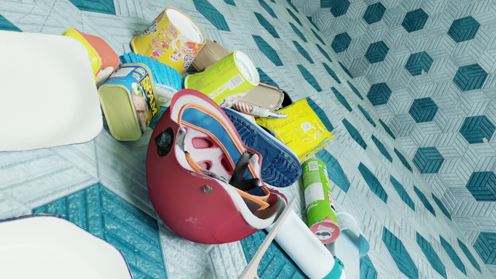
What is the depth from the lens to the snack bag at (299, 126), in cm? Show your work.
Edge pixels: (280, 109), (314, 154)
True span across the line of sight ≈ 15.0 cm
Span in the image = √((314 − 280)² + (154 − 109)²) = 56 px
Focal length ≈ 360 px
Distance = focal length × true span ÷ span in the image = 360 × 15.0 ÷ 56 = 96.4 cm
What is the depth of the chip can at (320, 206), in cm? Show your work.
Edge pixels: (308, 159), (327, 243)
True span across the line of sight ≈ 21.3 cm
Span in the image = √((327 − 308)² + (243 − 159)²) = 86 px
Distance = focal length × true span ÷ span in the image = 360 × 21.3 ÷ 86 = 89.2 cm
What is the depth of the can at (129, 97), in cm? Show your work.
Edge pixels: (129, 63), (129, 141)
True span across the line of sight ≈ 12.4 cm
Span in the image = 141 − 63 = 78 px
Distance = focal length × true span ÷ span in the image = 360 × 12.4 ÷ 78 = 57.2 cm
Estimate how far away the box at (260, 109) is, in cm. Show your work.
Edge pixels: (232, 105), (288, 116)
True span across the line of sight ≈ 13.3 cm
Span in the image = √((288 − 232)² + (116 − 105)²) = 57 px
Distance = focal length × true span ÷ span in the image = 360 × 13.3 ÷ 57 = 84.0 cm
